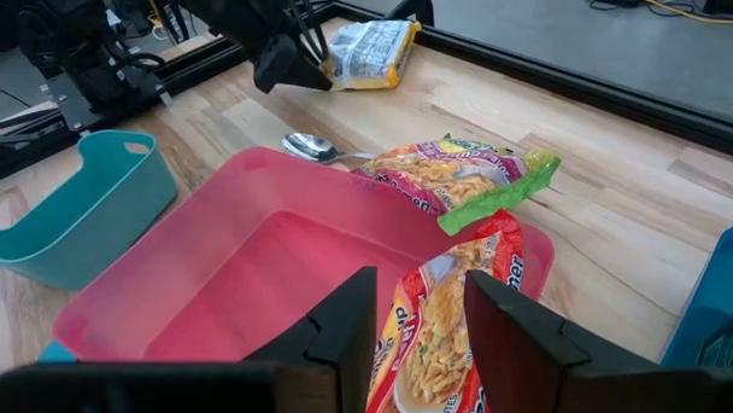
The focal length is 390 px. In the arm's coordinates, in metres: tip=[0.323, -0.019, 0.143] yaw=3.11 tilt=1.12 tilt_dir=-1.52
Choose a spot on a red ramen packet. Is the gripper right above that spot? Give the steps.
Red ramen packet: pixel (427, 396)
Spot straight below the gripper: (440, 376)
Gap right in the image ≈ -0.006 m
Gap up in the image ≈ -0.006 m
Image right, in the arm's axes = (cos(yaw), sin(yaw)) = (cos(3.11), sin(3.11)) = (-1.000, 0.032)
Image up, in the arm's axes = (-sin(yaw), cos(yaw)) = (-0.032, -1.000)
Move = gap right × image right + gap up × image up = -0.006 × (-1.000, 0.032) + (-0.006) × (-0.032, -1.000) = (0.006, 0.006) m
Goal = tip + move = (0.323, -0.019) + (0.006, 0.006) = (0.329, -0.013) m
Distance to move = √(0.006² + 0.006²) = 0.008 m
Lined up (within 0.02 m)? 0.008 < 0.02, so yes
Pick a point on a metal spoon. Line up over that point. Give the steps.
Metal spoon: pixel (309, 147)
Spot straight below the gripper: (440, 376)
Gap right in the image ≈ -0.112 m
Gap up in the image ≈ 0.262 m
Image right, in the arm's axes = (cos(yaw), sin(yaw)) = (cos(3.11), sin(3.11)) = (-1.000, 0.032)
Image up, in the arm's axes = (-sin(yaw), cos(yaw)) = (-0.032, -1.000)
Move = gap right × image right + gap up × image up = -0.112 × (-1.000, 0.032) + 0.262 × (-0.032, -1.000) = (0.104, -0.266) m
Goal = tip + move = (0.323, -0.019) + (0.104, -0.266) = (0.427, -0.285) m
Distance to move = √(0.104² + (-0.266)²) = 0.286 m
Lined up to begin with (within 0.02 m)? 0.286 ≥ 0.02, so no
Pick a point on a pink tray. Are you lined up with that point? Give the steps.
Pink tray: pixel (287, 221)
Spot straight below the gripper: (440, 376)
Gap right in the image ≈ -0.129 m
Gap up in the image ≈ 0.182 m
Image right, in the arm's axes = (cos(yaw), sin(yaw)) = (cos(3.11), sin(3.11)) = (-1.000, 0.032)
Image up, in the arm's axes = (-sin(yaw), cos(yaw)) = (-0.032, -1.000)
Move = gap right × image right + gap up × image up = -0.129 × (-1.000, 0.032) + 0.182 × (-0.032, -1.000) = (0.123, -0.186) m
Goal = tip + move = (0.323, -0.019) + (0.123, -0.186) = (0.446, -0.205) m
Distance to move = √(0.123² + (-0.186)²) = 0.223 m
Lined up (within 0.02 m)? 0.223 ≥ 0.02, so no
